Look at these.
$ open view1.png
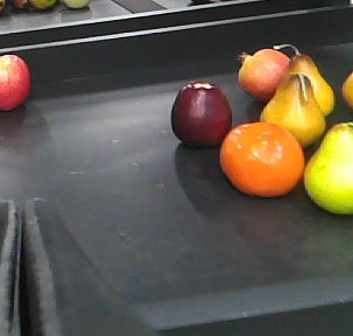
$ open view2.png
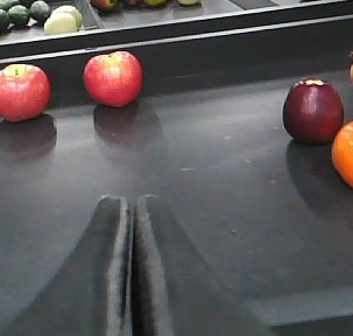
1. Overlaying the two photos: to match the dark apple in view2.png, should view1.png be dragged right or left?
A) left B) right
B
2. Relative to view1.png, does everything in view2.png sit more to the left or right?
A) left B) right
B
